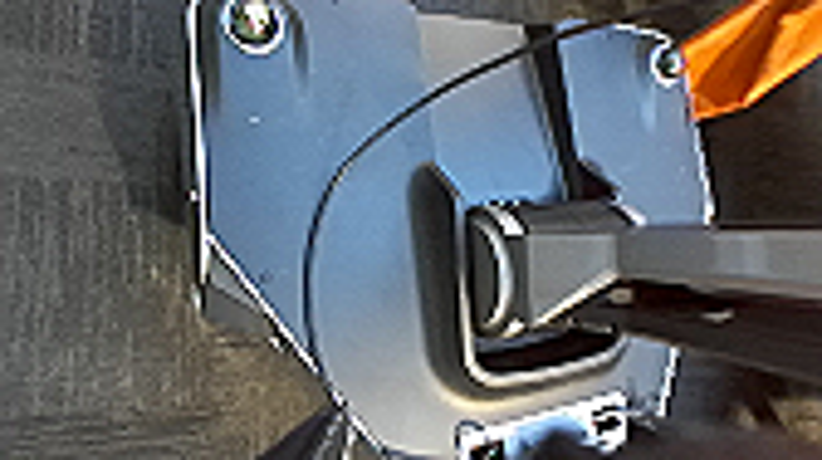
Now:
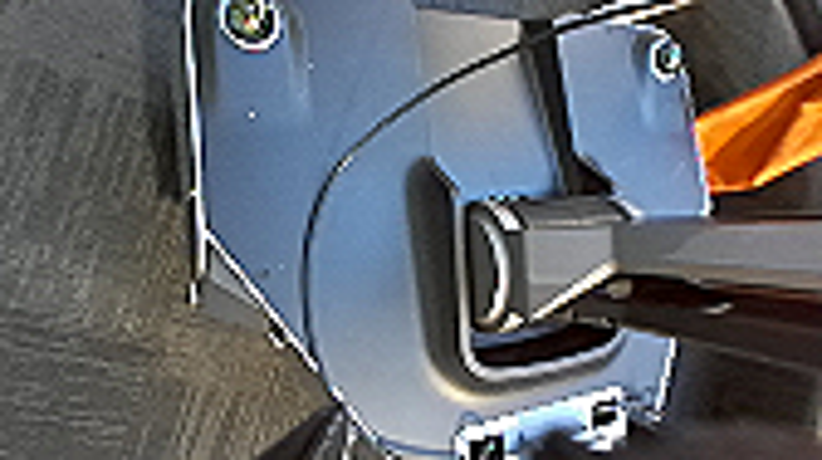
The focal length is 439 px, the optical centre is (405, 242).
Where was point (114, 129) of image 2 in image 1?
[109, 218]
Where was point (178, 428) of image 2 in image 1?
out of view
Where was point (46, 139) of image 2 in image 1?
[47, 247]
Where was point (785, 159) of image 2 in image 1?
[772, 75]
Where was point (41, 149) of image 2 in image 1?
[45, 257]
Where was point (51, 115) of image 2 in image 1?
[44, 222]
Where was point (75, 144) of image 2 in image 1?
[76, 243]
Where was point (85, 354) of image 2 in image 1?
[145, 433]
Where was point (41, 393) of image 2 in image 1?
out of view
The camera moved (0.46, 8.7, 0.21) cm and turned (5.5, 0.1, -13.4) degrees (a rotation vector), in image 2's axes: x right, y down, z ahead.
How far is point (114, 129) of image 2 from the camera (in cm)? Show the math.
Match in image 1: (109, 218)
Lens distortion: small
Corrected for the turn = (109, 218) rotated by (-5.5, -0.1, 13.4) degrees = (119, 192)
Parallax in y = 192 - 129 = 63 px
Pixels from centre = 192 - 242 = -50 px
Depth = (focal length × move down - pixels from centre × move ahead) / parallax = (439 × 8.7 - (-50) × 0.21) / 63 = (3819.3 - (-10.5)) / 63 = 3829.8 / 63 = 60.8 cm
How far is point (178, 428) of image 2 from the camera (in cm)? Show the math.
Match in image 1: out of view, so can't triangulate
Estimated depth ≈ 67.4 cm
